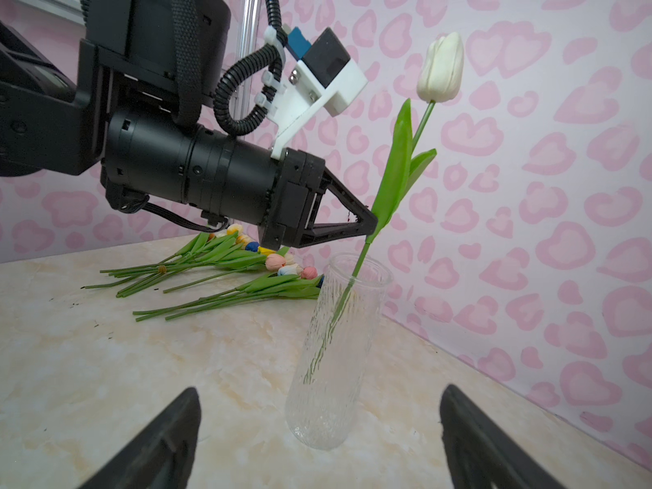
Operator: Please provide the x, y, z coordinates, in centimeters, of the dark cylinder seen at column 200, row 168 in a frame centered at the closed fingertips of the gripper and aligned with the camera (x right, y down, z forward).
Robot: (-7.8, -9.8, 8.8)
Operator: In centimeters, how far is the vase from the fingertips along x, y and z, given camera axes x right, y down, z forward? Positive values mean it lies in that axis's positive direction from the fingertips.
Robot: (1.3, 6.8, 18.7)
